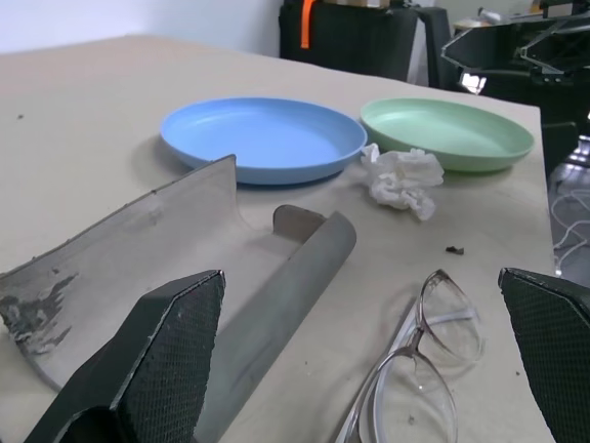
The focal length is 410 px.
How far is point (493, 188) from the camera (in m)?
0.375
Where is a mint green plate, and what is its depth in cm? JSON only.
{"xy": [448, 130], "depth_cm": 49.8}
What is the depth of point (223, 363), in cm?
15.7
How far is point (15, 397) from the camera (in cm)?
16.8
